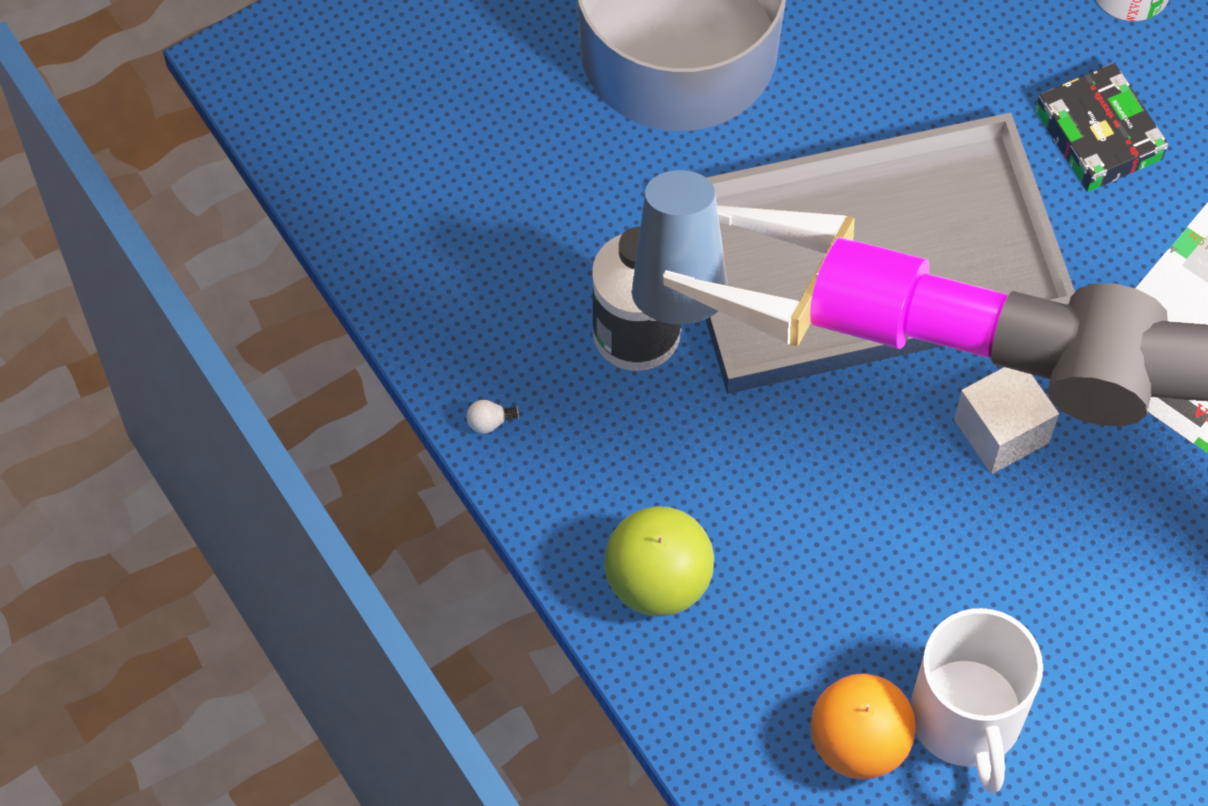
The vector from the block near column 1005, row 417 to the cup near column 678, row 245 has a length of 1.3 feet.
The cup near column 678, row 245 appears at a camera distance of 6.1 feet.
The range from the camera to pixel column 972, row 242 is 7.5 feet.
